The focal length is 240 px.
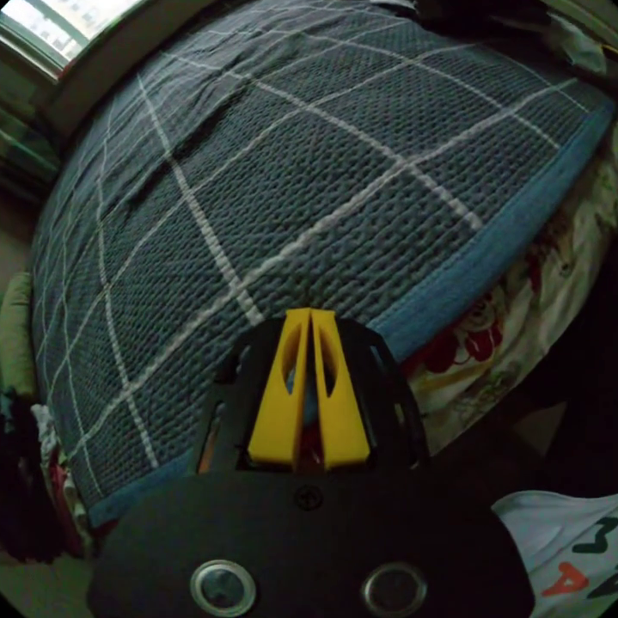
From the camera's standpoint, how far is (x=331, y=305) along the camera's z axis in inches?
8.97

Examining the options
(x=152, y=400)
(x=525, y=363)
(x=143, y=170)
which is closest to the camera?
(x=525, y=363)

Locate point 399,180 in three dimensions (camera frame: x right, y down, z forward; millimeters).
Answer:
(98, -141, 233)

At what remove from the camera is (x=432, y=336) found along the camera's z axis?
19.4cm

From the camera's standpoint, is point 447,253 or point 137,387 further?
point 137,387

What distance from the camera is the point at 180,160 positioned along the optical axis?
0.390 metres

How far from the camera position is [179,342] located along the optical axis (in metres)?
0.277

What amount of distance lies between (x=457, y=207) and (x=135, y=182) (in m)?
0.625

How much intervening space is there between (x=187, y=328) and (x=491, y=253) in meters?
0.340

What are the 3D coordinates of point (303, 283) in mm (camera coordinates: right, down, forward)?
(-5, -26, 240)

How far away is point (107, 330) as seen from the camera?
350 millimetres

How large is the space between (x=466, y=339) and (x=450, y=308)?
0.117ft

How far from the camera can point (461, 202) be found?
0.676ft

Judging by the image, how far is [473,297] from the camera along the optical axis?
0.615ft

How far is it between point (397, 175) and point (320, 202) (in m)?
0.092

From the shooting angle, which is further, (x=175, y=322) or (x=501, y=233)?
(x=175, y=322)

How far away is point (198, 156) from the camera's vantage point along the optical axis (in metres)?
0.374

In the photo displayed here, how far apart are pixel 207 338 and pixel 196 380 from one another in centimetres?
5.1

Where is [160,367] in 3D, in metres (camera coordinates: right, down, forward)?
(-0.200, 0.077, 0.285)

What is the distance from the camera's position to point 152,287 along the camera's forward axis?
1.061ft

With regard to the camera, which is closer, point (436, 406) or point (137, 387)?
point (436, 406)

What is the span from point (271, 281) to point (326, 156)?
17.7cm

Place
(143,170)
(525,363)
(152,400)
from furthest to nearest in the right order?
(143,170)
(152,400)
(525,363)
